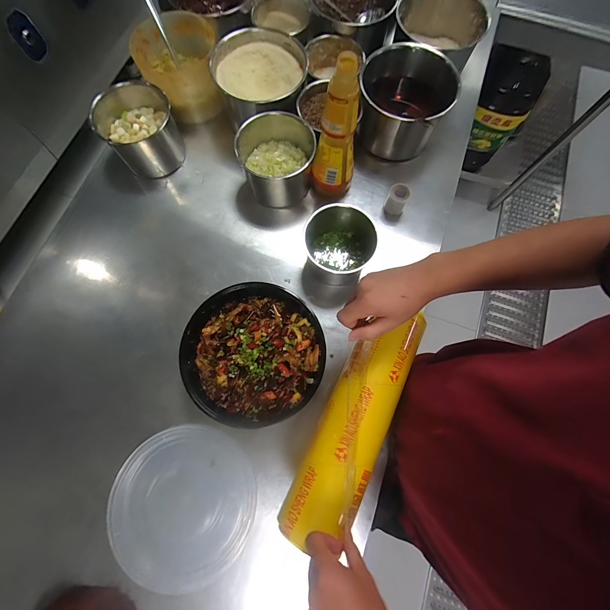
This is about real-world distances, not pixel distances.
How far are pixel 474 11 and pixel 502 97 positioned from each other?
61.3 cm

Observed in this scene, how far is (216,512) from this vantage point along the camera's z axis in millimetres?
505

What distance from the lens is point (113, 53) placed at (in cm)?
140.5

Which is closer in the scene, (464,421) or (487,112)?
(464,421)

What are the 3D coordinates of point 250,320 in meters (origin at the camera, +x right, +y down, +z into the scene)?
(-0.095, 0.027, 0.526)

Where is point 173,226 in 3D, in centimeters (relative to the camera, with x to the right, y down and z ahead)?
(-35.9, -21.5, 82.0)

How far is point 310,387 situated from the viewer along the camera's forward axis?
0.49 metres

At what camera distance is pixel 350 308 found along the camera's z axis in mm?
390

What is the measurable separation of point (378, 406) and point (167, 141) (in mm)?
686

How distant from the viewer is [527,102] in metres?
1.19

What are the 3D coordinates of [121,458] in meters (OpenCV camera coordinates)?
(-0.321, 0.268, 0.525)

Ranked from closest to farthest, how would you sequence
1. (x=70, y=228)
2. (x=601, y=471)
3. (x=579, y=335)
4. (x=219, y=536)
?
(x=601, y=471), (x=579, y=335), (x=219, y=536), (x=70, y=228)

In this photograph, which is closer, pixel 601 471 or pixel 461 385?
pixel 601 471

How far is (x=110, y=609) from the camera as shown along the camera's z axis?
47.2 cm

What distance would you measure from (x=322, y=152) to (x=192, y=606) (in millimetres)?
800

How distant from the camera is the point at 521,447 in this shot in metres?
0.23

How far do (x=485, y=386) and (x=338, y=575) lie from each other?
24.9 cm

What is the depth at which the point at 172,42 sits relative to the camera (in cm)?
70.2

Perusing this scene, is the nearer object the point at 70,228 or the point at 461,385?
the point at 461,385

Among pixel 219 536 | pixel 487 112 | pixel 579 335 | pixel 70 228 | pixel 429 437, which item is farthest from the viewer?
pixel 487 112

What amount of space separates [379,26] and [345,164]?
371mm

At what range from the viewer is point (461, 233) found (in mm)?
1645

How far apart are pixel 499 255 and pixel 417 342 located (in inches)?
6.91
